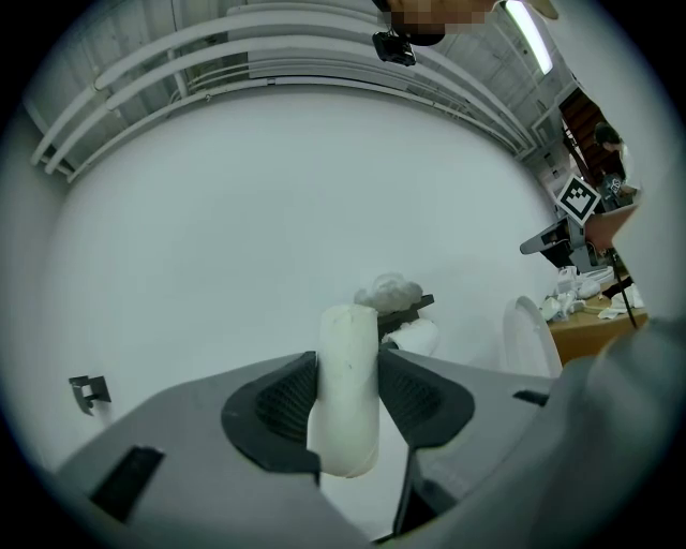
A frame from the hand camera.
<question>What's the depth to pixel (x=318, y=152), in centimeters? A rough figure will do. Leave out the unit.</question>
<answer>52</answer>
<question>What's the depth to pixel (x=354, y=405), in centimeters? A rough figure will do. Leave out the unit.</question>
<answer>9</answer>
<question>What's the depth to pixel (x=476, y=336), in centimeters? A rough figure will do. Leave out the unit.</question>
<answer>48</answer>
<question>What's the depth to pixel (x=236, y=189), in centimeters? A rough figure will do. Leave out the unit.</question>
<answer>41</answer>
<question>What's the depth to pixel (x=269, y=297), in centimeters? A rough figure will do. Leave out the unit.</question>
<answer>37</answer>
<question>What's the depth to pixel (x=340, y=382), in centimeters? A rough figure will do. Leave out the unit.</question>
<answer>10</answer>
